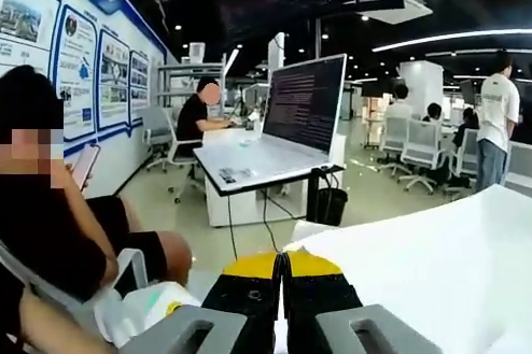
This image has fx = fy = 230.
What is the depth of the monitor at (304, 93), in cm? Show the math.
Actual size ≈ 22.1 cm
Opposite edges: (297, 143), (310, 61)
Apparent size = sqrt((310 - 297)^2 + (143 - 61)^2) = 83 px
Depth = focal length * actual size / apparent size = 230 * 22.1 / 83 = 61.2 cm
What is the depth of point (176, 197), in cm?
235.4
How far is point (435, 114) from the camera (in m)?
2.456
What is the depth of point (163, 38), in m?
4.089
